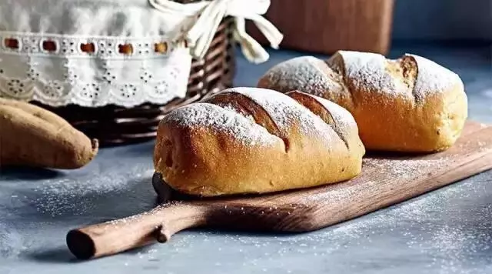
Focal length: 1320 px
**Tell me how wide the loaf of bread at x=257, y=143 is. Use centimeters.**
8.1

**What length does the loaf of bread at x=257, y=143 have, in centimeters?**
15.8

